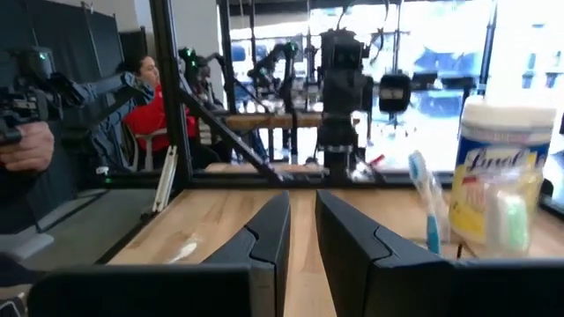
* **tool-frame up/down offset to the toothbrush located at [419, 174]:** Down by 2.1 inches
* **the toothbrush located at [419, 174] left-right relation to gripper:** Right
